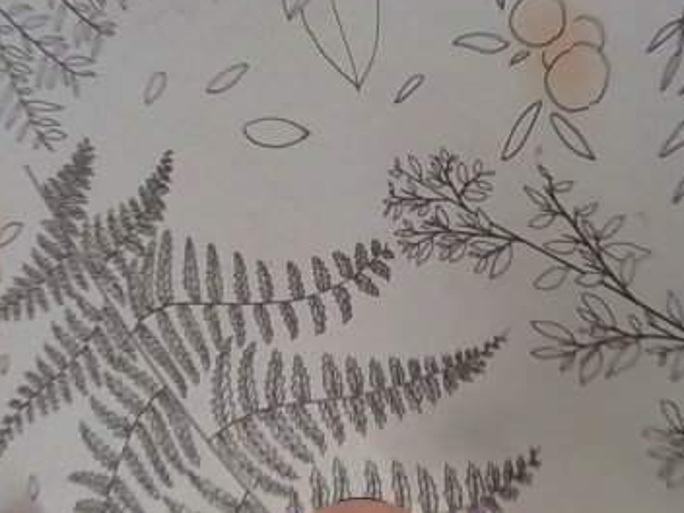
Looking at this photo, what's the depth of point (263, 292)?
The camera is separated from point (263, 292) by 133 mm.

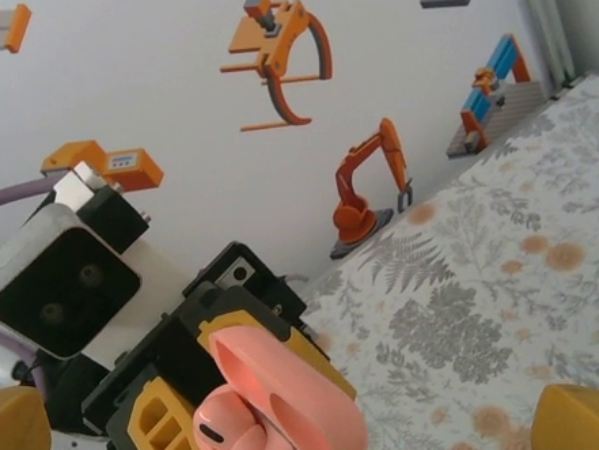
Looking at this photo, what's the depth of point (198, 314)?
The camera is separated from point (198, 314) by 202 mm.

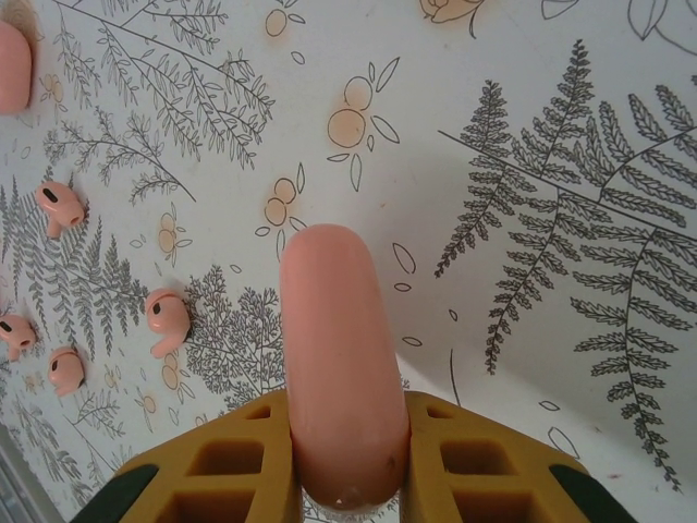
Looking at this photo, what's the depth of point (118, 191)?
The camera is separated from point (118, 191) by 190 mm.

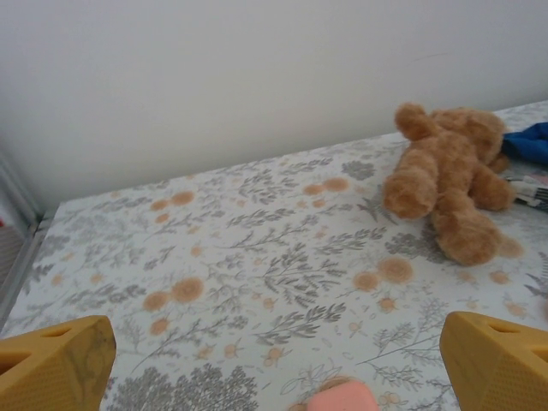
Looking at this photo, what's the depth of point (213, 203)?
The camera is separated from point (213, 203) by 566 mm.

